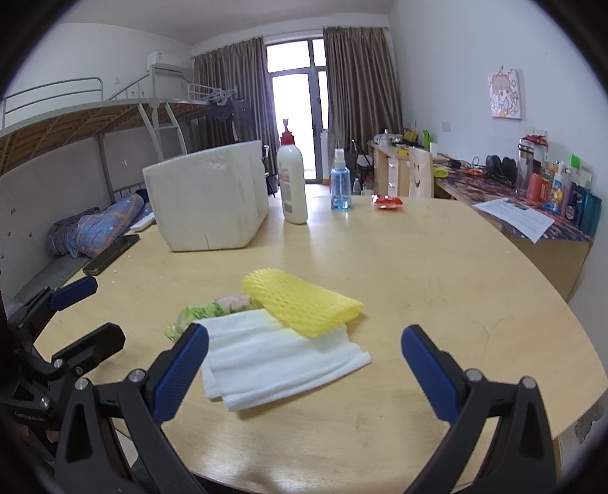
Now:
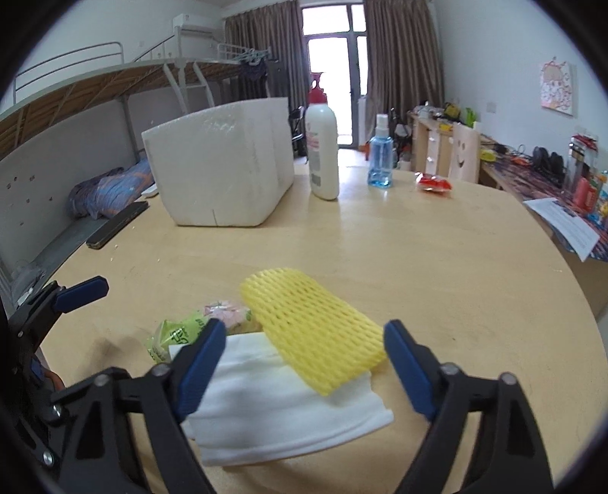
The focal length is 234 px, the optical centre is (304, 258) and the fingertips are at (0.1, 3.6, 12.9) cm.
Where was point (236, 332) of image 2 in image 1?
[243, 310]
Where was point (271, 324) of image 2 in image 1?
[269, 298]
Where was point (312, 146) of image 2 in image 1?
[283, 180]
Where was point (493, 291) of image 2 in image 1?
[443, 273]
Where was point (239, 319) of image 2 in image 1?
[243, 302]
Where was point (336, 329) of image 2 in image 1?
[317, 298]
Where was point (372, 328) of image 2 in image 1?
[343, 297]
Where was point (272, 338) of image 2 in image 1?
[271, 309]
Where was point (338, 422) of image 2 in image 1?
[328, 362]
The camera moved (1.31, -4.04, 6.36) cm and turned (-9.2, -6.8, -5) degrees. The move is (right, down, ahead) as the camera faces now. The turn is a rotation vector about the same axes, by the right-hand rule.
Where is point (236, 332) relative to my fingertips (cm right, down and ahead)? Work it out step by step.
Match in image 1: (243, 310)
Lens distortion: small
Without the rotation = (243, 310) rotated by (9.2, 6.8, 5) degrees = (270, 267)
Parallax in y = 267 - 332 = -65 px
Pixels from centre = 267 - 258 = 9 px
Depth = (focal length · move down - pixels from centre · move ahead) / parallax = (234 · (-4.04) - 9 · 6.36) / (-65) = (-945.36 - 57.24) / (-65) = -1002.6 / (-65) = 15.4 cm
Right of the camera ≈ -4.8 cm
Down from the camera ≈ 5.2 cm
Offset = (right, down, depth) - fingertips = (-4.8, 5.2, 15.4) - (0.1, 3.6, 12.9) = (-4.9, 1.6, 2.5) cm
Between the fingers? no
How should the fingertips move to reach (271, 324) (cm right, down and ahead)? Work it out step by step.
Match in image 1: (269, 298)
Lens distortion: small
Without the rotation = (269, 298) rotated by (9.2, 6.8, 5) degrees = (296, 258)
Parallax in y = 258 - 324 = -66 px
Pixels from centre = 258 - 258 = 0 px
Depth = (focal length · move down - pixels from centre · move ahead) / parallax = (234 · (-4.04) - 0 · 6.36) / (-66) = (-945.36 - 0) / (-66) = -945.36 / (-66) = 14.3 cm
Right of the camera = (x - centre x) · depth / focal length = (271 - 304) · 14.3 / 234 = -2.0 cm
Down from the camera = (y - centre y) · depth / focal length = (324 - 258) · 14.3 / 234 = 4.0 cm
Offset = (right, down, depth) - fingertips = (-2.0, 4.0, 14.3) - (0.1, 3.6, 12.9) = (-2.1, 0.4, 1.4) cm
Between the fingers? maybe
